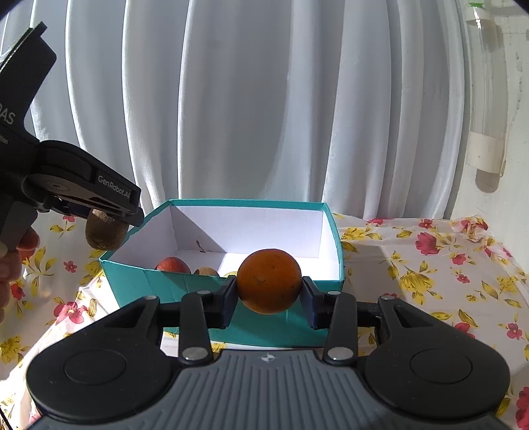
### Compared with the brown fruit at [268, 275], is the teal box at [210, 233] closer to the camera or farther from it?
farther

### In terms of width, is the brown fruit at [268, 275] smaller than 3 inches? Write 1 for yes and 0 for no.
1

